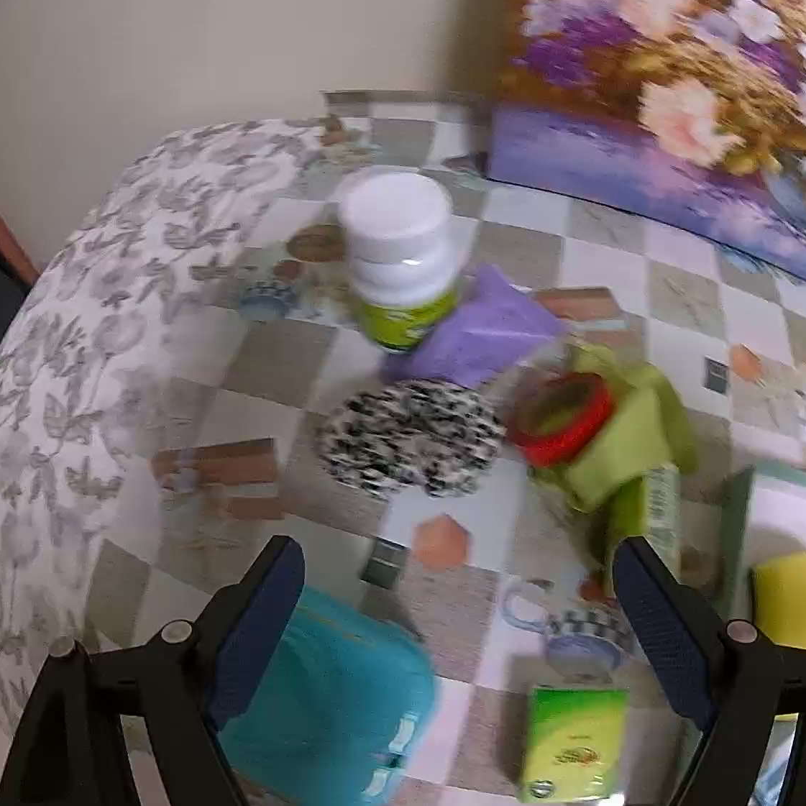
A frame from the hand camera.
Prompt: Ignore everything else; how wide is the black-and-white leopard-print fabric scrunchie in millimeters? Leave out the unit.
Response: 52

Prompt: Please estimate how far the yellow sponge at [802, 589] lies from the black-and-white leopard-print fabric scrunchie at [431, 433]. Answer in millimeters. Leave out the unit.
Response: 224

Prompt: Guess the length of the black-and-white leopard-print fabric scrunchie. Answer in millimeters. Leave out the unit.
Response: 93

